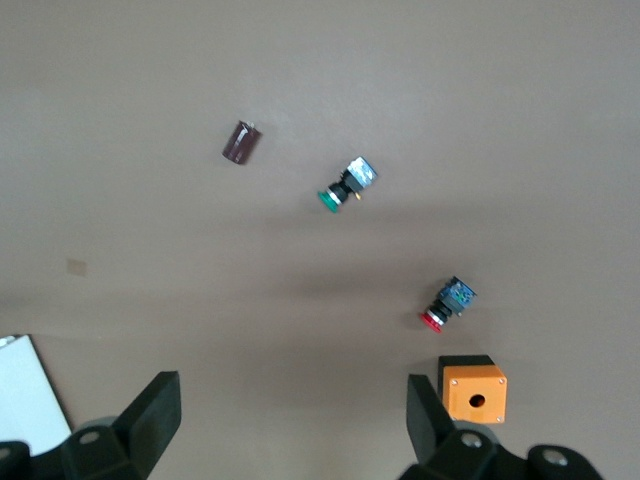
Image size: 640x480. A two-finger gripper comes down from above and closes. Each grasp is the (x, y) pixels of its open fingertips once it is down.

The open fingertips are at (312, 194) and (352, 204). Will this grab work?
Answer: Yes

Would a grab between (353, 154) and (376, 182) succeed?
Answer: Yes

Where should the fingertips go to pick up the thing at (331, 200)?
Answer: [[334, 170], [363, 202]]

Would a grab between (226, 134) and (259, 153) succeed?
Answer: Yes

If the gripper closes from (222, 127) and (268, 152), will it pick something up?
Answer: Yes

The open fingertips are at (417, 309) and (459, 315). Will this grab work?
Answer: Yes

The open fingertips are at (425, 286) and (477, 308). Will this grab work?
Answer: Yes

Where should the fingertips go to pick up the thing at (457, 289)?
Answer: [[431, 279], [471, 314]]

